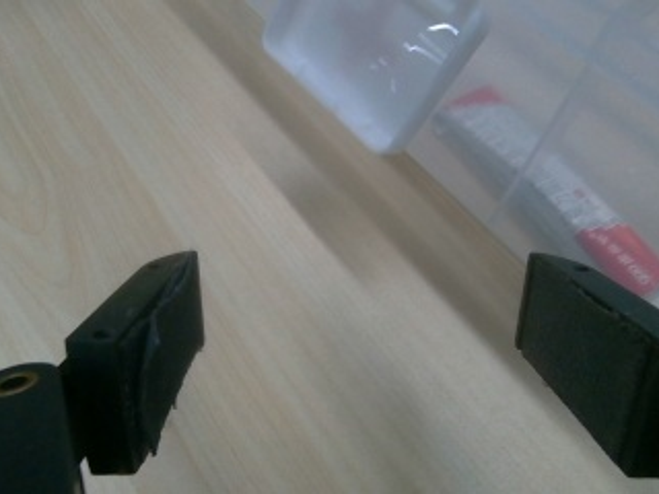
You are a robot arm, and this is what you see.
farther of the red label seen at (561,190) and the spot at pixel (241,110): the spot at pixel (241,110)
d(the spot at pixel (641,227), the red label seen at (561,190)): 4 cm
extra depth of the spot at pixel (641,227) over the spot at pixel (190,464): 4 cm
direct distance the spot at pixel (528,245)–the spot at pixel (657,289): 4 cm
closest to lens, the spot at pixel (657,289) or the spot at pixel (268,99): the spot at pixel (657,289)
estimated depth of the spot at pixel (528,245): 18 cm
